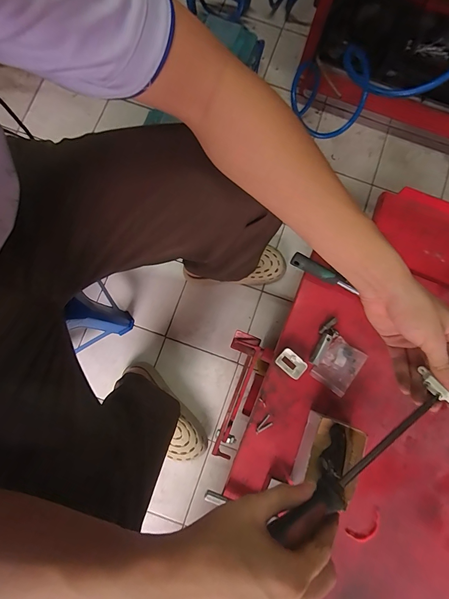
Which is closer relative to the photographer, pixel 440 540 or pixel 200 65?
pixel 200 65

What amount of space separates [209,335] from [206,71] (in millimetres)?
639

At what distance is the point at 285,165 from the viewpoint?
11.26 inches

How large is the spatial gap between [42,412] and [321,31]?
1.05m

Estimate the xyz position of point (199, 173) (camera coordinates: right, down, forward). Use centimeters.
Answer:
(-2.6, -13.4, 33.9)

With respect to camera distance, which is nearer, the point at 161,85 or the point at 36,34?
the point at 36,34

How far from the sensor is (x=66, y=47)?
208 mm

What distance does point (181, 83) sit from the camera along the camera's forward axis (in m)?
0.25

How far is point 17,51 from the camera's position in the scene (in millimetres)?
217

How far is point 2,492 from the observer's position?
302 millimetres

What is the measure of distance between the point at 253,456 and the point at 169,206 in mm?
496

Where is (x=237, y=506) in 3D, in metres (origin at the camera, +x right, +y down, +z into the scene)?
(0.011, 0.172, 0.267)

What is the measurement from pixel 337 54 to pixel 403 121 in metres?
0.25

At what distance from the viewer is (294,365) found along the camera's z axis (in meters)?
0.65

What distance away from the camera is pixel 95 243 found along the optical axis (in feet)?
1.32

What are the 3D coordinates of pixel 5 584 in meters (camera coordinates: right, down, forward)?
(-0.163, 0.212, 0.238)

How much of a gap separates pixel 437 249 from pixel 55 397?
80.2cm

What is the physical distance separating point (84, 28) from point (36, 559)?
37.8cm

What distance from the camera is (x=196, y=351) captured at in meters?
0.82

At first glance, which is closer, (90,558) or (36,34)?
(36,34)

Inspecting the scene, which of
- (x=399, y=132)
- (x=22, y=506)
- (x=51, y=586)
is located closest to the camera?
(x=51, y=586)

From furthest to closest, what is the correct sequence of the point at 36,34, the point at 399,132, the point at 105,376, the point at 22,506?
the point at 399,132 → the point at 105,376 → the point at 22,506 → the point at 36,34

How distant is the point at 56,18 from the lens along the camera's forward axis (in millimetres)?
191
